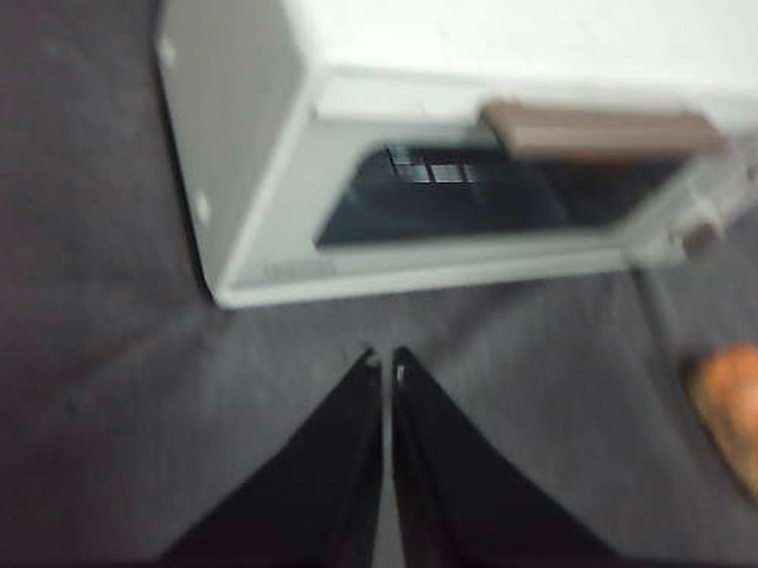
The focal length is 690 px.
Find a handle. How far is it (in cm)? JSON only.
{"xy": [530, 131], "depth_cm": 27.8}
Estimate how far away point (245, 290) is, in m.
0.365
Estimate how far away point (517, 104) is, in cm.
29.0
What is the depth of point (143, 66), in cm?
49.4
